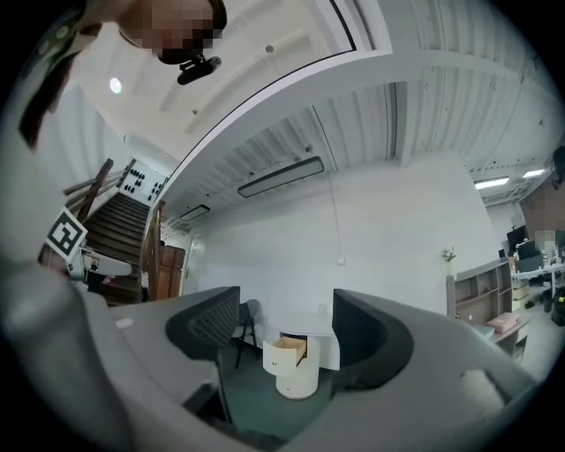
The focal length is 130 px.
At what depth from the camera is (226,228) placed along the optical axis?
8.903ft

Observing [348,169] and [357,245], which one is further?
[348,169]

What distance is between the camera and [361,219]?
139.7cm

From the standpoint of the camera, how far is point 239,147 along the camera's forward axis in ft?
4.760

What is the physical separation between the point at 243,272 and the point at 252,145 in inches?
73.33

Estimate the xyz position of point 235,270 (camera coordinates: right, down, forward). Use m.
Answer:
(-0.839, 0.793, 2.166)

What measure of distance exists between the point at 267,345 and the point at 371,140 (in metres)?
2.168

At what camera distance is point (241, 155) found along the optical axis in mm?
1574

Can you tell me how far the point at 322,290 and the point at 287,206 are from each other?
4.206ft

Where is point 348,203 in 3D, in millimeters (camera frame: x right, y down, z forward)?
(800, -267, 1539)

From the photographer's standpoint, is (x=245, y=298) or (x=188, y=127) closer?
(x=245, y=298)

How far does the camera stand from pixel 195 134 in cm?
365.1

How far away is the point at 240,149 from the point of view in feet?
4.860

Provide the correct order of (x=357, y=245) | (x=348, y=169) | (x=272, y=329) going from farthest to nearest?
(x=348, y=169) > (x=272, y=329) > (x=357, y=245)

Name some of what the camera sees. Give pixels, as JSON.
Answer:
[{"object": "open drawer", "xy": [287, 350]}]

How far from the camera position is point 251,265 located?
2.016 meters

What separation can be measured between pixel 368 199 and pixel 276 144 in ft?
4.167

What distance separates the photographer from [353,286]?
47.81 inches
